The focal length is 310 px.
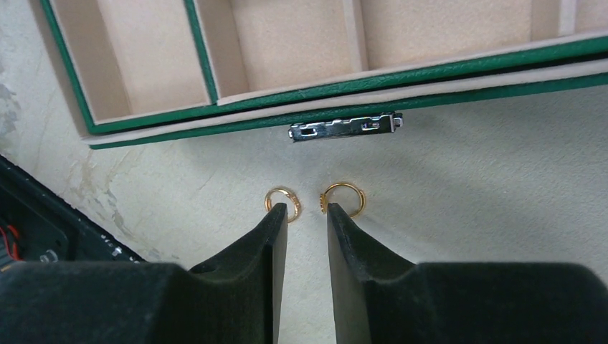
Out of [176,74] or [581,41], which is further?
[176,74]

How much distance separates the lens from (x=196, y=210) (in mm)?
207

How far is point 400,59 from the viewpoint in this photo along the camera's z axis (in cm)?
9.4

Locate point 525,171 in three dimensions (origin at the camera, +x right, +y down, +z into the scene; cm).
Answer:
(9.3, -0.2, 13.3)

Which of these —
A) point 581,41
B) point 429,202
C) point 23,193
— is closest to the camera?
point 581,41

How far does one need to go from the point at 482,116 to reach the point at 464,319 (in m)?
0.12

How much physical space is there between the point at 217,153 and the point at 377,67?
118 millimetres

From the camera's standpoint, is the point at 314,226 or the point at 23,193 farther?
the point at 23,193

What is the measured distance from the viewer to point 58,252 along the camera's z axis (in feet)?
0.86

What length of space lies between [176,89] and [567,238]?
0.18 metres

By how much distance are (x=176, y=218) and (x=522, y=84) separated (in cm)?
20.8

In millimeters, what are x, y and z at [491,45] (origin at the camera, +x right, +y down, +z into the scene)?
(50, -36, 85)

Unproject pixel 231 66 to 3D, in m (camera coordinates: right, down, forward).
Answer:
(-0.027, -0.038, 0.105)

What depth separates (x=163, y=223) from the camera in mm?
223

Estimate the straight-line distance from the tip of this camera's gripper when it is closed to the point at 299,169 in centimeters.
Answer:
2.8

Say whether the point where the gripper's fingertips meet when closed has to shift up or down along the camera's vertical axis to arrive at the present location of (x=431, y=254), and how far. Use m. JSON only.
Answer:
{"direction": "down", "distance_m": 0.024}

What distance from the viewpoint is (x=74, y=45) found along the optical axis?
12.3cm

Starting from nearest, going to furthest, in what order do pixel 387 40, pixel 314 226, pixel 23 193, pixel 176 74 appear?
pixel 387 40
pixel 176 74
pixel 314 226
pixel 23 193

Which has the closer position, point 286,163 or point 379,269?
point 379,269

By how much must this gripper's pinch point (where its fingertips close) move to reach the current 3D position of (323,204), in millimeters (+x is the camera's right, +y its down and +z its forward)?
(9, 0, 21)

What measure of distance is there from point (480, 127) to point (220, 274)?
0.12 meters

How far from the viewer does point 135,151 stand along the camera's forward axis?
20.8 cm

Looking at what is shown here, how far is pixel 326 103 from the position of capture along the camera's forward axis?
0.09 m

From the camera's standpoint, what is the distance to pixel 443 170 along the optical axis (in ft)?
0.47

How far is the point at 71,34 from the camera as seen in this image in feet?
0.40

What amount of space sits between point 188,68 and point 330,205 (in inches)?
3.22

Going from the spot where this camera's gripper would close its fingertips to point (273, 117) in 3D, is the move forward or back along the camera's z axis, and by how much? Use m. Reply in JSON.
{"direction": "back", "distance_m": 0.049}
